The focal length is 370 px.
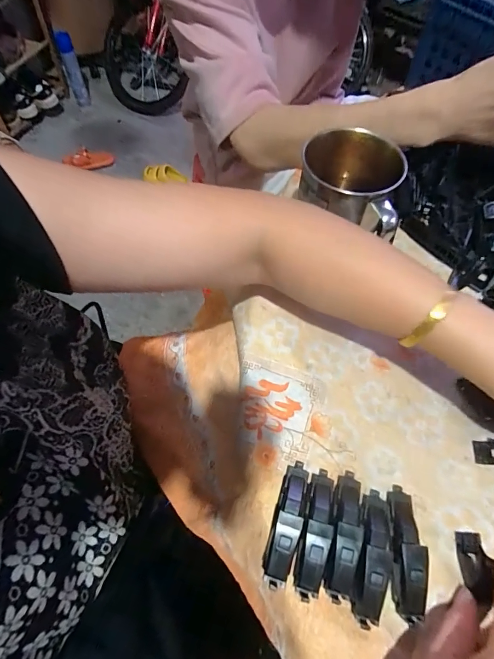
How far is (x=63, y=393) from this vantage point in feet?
0.845

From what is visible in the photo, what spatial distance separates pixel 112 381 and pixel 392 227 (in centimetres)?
28.5

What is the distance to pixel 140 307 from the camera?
4.007 feet

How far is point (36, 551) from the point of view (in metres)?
0.256

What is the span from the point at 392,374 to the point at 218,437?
0.180 m

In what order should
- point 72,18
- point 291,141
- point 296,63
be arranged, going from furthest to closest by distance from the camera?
point 72,18, point 296,63, point 291,141

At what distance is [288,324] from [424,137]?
24.7 cm

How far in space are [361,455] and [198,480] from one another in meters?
0.168

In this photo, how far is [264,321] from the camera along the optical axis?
349 millimetres

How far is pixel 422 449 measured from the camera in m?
0.302

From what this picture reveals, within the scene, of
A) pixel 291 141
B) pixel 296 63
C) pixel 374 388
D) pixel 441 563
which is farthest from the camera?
pixel 296 63

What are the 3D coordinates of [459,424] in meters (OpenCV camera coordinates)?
(0.181, 0.081, 0.313)

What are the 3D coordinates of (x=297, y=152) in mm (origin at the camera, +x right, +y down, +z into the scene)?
(61, -212, 439)

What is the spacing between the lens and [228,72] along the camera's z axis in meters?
0.452

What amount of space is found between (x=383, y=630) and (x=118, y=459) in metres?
0.239

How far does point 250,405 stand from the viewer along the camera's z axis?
12.38 inches

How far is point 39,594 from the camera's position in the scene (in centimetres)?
25.0

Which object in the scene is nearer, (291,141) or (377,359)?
(377,359)

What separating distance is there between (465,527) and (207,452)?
22.9cm

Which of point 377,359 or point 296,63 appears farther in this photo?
point 296,63

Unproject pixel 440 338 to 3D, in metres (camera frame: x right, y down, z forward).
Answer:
(0.140, 0.007, 0.266)

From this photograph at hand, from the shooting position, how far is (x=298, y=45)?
646mm

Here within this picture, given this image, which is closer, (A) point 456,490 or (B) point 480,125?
(A) point 456,490
